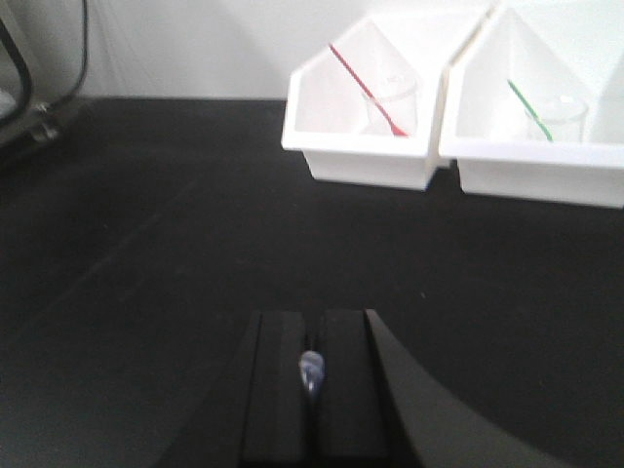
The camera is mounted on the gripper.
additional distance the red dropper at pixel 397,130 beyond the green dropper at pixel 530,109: 10.9 centimeters
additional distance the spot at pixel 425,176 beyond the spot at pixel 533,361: 15.4 centimeters
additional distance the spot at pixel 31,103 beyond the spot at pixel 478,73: 33.8 centimeters
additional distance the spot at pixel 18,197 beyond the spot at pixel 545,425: 37.1 centimeters
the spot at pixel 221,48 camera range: 73.3 centimeters
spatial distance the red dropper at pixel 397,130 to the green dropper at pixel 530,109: 14.3 centimeters
